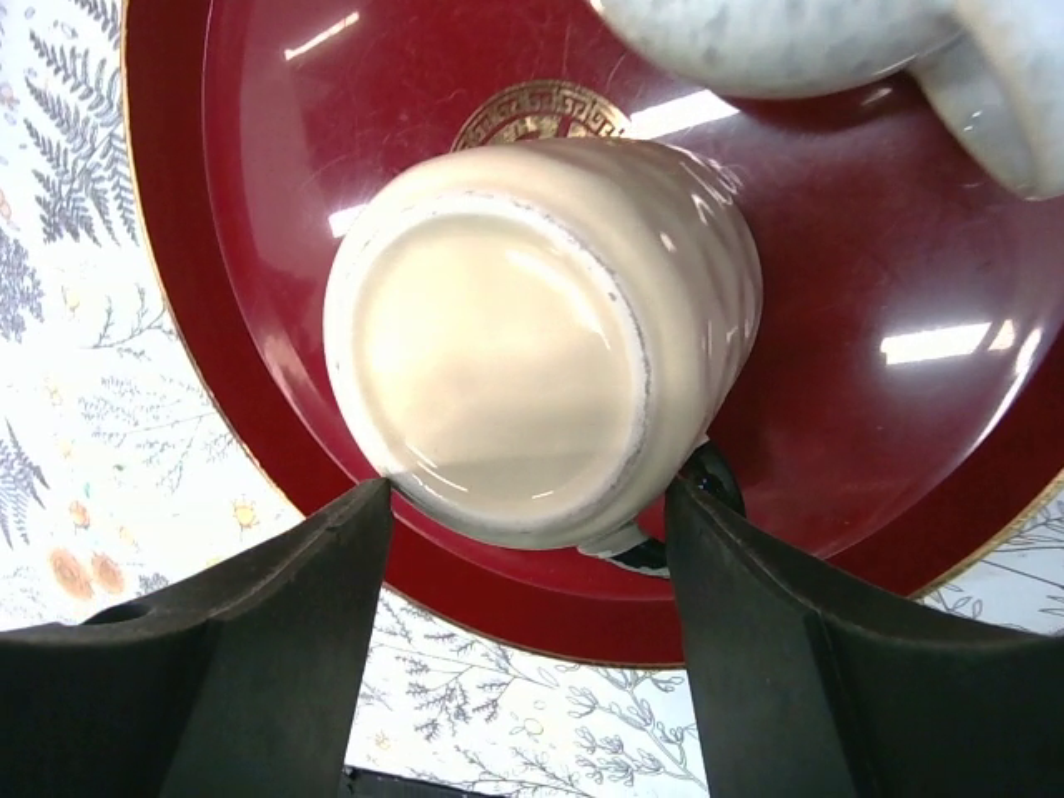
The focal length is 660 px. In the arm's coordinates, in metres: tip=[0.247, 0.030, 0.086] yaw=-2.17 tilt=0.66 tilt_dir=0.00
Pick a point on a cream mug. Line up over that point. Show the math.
Cream mug: pixel (532, 318)
Spot straight below the gripper: (526, 490)
Error right in the picture ≈ 0.010 m
Error up in the picture ≈ 0.043 m
Picture right, in the arm's axes = (cos(yaw), sin(yaw)) = (cos(-2.17), sin(-2.17)) = (-0.564, -0.826)
Picture up, in the arm's axes = (-sin(yaw), cos(yaw)) = (0.826, -0.564)
Move = error right × picture right + error up × picture up = 0.010 × (-0.564, -0.826) + 0.043 × (0.826, -0.564) = (0.030, -0.033) m
Target = tip + move = (0.247, 0.030) + (0.030, -0.033) = (0.277, -0.003) m
Distance to move = √(0.030² + (-0.033)²) = 0.045 m
Lined up before the move (within 0.02 m)? 0.045 ≥ 0.02, so no
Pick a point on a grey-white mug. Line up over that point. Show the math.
Grey-white mug: pixel (782, 34)
Spot straight below the gripper: (526, 490)
Error right in the picture ≈ 0.045 m
Error up in the picture ≈ 0.088 m
Picture right, in the arm's axes = (cos(yaw), sin(yaw)) = (cos(-2.17), sin(-2.17)) = (-0.564, -0.826)
Picture up, in the arm's axes = (-sin(yaw), cos(yaw)) = (0.826, -0.564)
Move = error right × picture right + error up × picture up = 0.045 × (-0.564, -0.826) + 0.088 × (0.826, -0.564) = (0.047, -0.087) m
Target = tip + move = (0.247, 0.030) + (0.047, -0.087) = (0.294, -0.057) m
Distance to move = √(0.047² + (-0.087)²) = 0.099 m
Lined up before the move (within 0.02 m)? 0.099 ≥ 0.02, so no
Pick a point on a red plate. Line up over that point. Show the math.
Red plate: pixel (931, 250)
Spot straight below the gripper: (526, 490)
Error right in the picture ≈ 0.080 m
Error up in the picture ≈ 0.050 m
Picture right, in the arm's axes = (cos(yaw), sin(yaw)) = (cos(-2.17), sin(-2.17)) = (-0.564, -0.826)
Picture up, in the arm's axes = (-sin(yaw), cos(yaw)) = (0.826, -0.564)
Move = error right × picture right + error up × picture up = 0.080 × (-0.564, -0.826) + 0.050 × (0.826, -0.564) = (-0.004, -0.094) m
Target = tip + move = (0.247, 0.030) + (-0.004, -0.094) = (0.243, -0.064) m
Distance to move = √((-0.004)² + (-0.094)²) = 0.094 m
Lined up before the move (within 0.02 m)? 0.094 ≥ 0.02, so no
